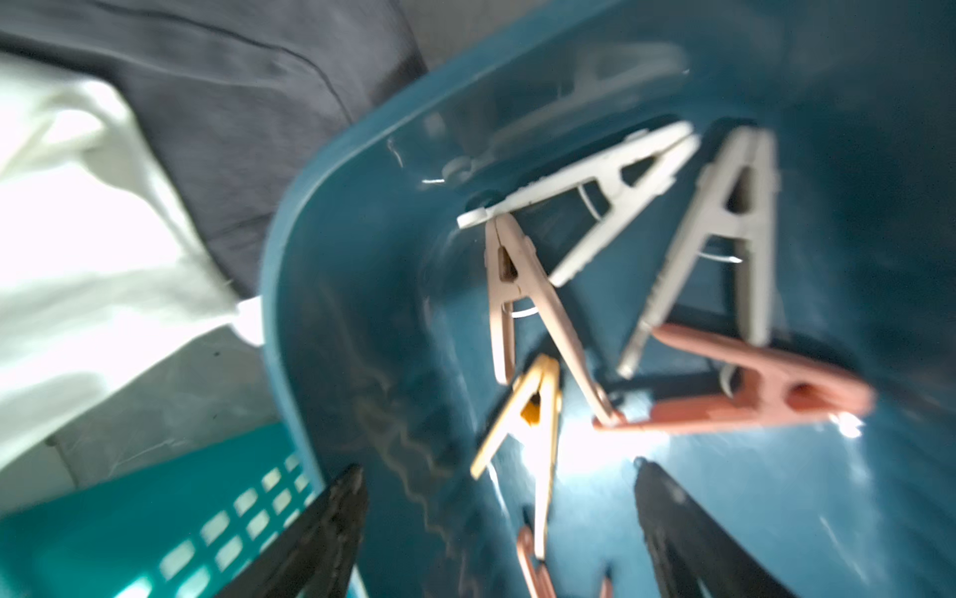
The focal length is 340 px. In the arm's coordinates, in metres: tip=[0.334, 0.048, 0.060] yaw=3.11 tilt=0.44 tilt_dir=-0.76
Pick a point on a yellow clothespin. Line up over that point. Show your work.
Yellow clothespin: at (527, 419)
Where the gripper would land: (526, 417)
Gap right in the image ≈ 0.000 m
Gap up in the image ≈ 0.000 m
Image right, in the arm's axes = (cos(yaw), sin(yaw)) = (cos(3.11), sin(3.11)) = (-1.000, 0.032)
Image up, in the arm's axes = (-sin(yaw), cos(yaw)) = (-0.032, -1.000)
Move = gap right × image right + gap up × image up = 0.000 × (-1.000, 0.032) + 0.000 × (-0.032, -1.000) = (0.000, 0.000) m
Target = tip + move = (0.334, 0.048) + (0.000, 0.000) = (0.334, 0.048) m
Length of the move = √(0.000² + 0.000²) = 0.000 m
Lined up before the move (within 0.02 m)? 0.000 < 0.02, so yes
